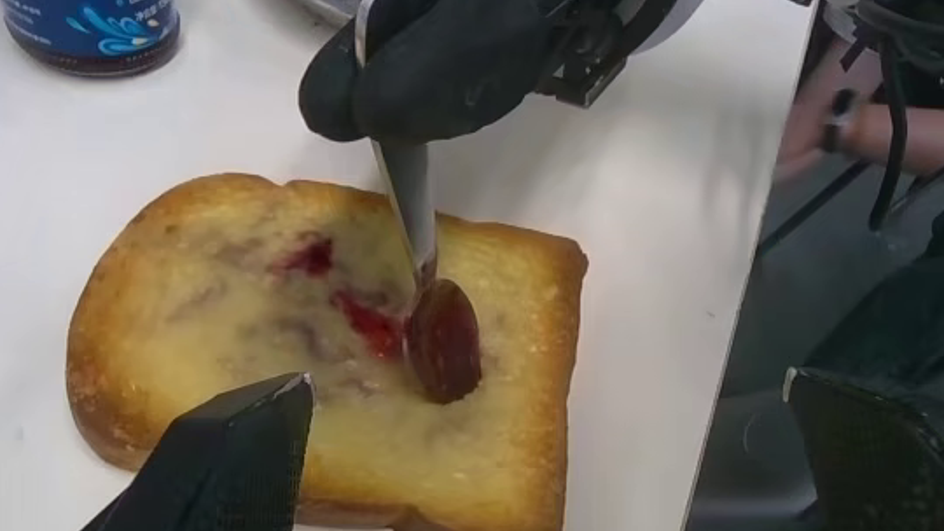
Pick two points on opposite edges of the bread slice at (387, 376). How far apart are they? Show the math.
Real size ~ 13.8 cm
Edges: (79, 304), (566, 418)
Size in pixels = sqrt((566 - 79)**2 + (418 - 304)**2) = 500 px
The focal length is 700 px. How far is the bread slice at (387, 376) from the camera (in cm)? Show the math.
Distance = focal length * real size / size in pixels = 700 * 13.8 / 500 = 19.3 cm
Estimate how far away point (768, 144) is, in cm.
32.8
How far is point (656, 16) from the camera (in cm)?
17.0
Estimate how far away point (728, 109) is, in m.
0.338
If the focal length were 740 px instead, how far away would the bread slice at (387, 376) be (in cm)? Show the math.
Distance = focal length * real size / size in pixels = 740 * 13.8 / 500 = 20.4 cm
